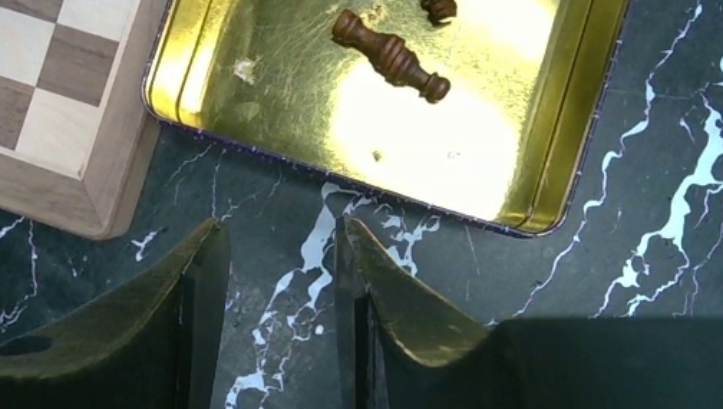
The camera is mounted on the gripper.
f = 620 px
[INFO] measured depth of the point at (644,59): 29.3 centimeters
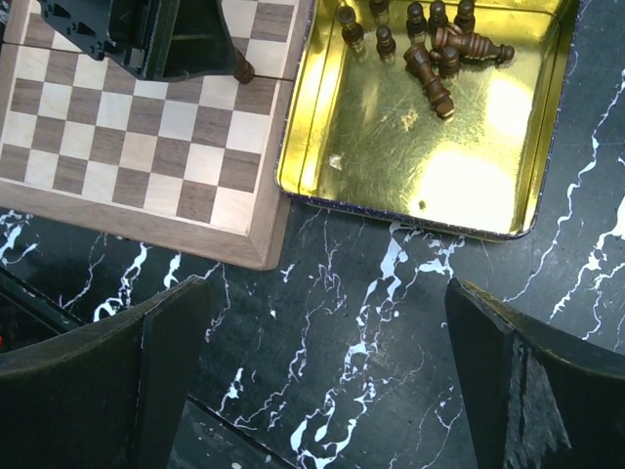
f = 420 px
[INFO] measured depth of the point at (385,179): 31.8 centimeters
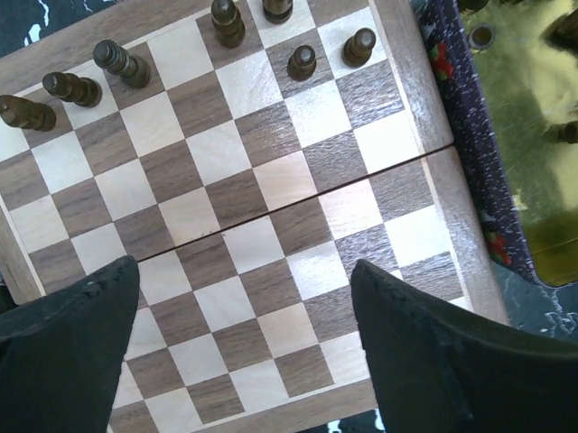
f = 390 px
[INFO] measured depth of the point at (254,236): 23.5 centimeters
